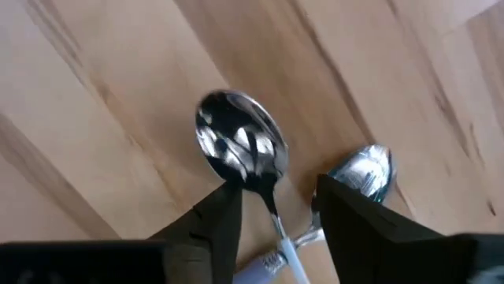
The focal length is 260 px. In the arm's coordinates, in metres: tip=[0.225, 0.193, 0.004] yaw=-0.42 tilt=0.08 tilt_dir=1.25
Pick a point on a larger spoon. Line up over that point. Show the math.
Larger spoon: pixel (239, 154)
Going straight down, the gripper lands at: (281, 185)
Error right in the image: about -0.018 m
Error up in the image: about 0.015 m
Image right, in the arm's axes = (cos(yaw), sin(yaw)) = (cos(-0.42), sin(-0.42)) = (0.913, -0.408)
Image up, in the arm's axes = (-sin(yaw), cos(yaw)) = (0.408, 0.913)
Move = error right * image right + error up * image up = -0.018 * (0.913, -0.408) + 0.015 * (0.408, 0.913) = (-0.010, 0.021) m
New position = tip + move = (0.225, 0.193) + (-0.010, 0.021) = (0.215, 0.214) m
Length of the move = sqrt((-0.010)^2 + 0.021^2) = 0.023 m
Lined up before the move (within 0.02 m)? 0.023 >= 0.02, so no
